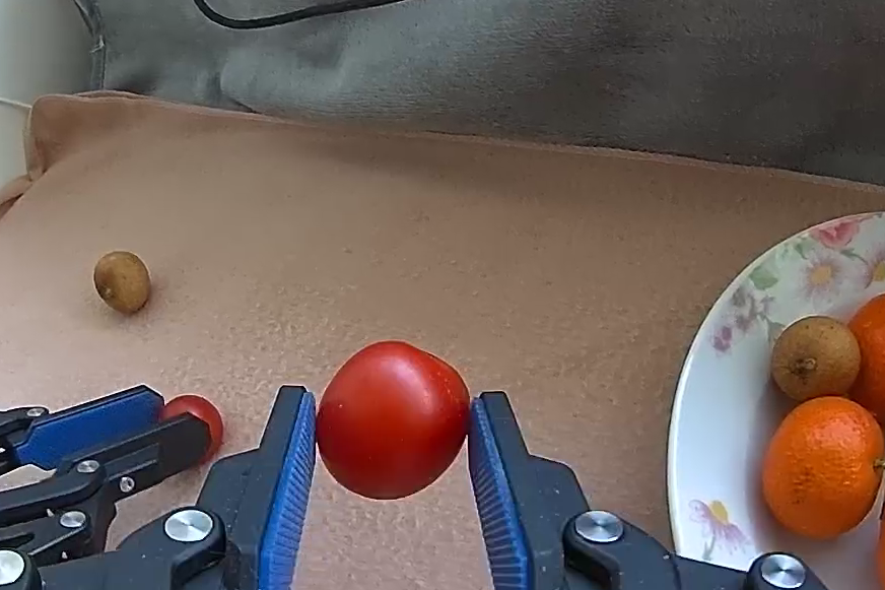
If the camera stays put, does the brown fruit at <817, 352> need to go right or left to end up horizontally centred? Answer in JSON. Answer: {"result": "left"}
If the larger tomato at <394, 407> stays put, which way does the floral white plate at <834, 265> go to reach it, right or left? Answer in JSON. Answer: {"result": "left"}
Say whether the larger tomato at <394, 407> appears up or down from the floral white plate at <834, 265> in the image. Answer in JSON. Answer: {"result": "down"}
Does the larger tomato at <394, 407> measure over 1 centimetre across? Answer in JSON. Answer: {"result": true}
